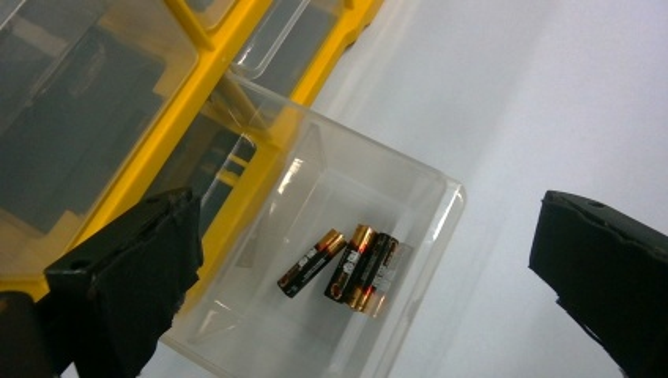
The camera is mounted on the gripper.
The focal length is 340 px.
Between the spot at pixel <293, 177> and the bin at <440, 229>, the one more in the foreground is the bin at <440, 229>.
As the crow flies, the spot at pixel <547, 98> to the bin at <440, 229> is 17.9 cm.
Measured from the camera, the spot at pixel <547, 98> is 25.5 cm away.
From where the picture was taken, the spot at pixel <621, 104> is about 24.7 cm away.
